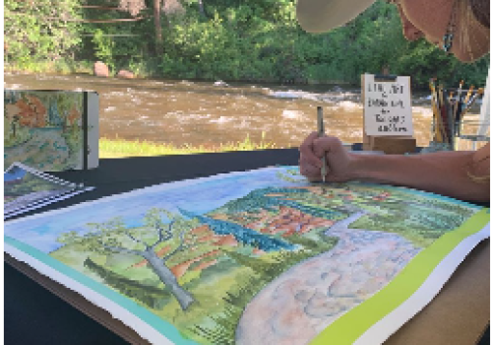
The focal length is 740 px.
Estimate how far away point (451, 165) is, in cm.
136.4
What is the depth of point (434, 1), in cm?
133.1
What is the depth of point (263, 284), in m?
1.110
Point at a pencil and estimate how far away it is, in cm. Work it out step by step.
Pixel: (320, 135)
Edge pixels: (319, 106), (324, 181)
Size in pixels = sqrt((324 - 319)^2 + (181 - 106)^2) = 75 px
Actual size: about 14.0 cm
Depth = focal length * actual size / size in pixels = 740 * 14.0 / 75 = 138.1 cm
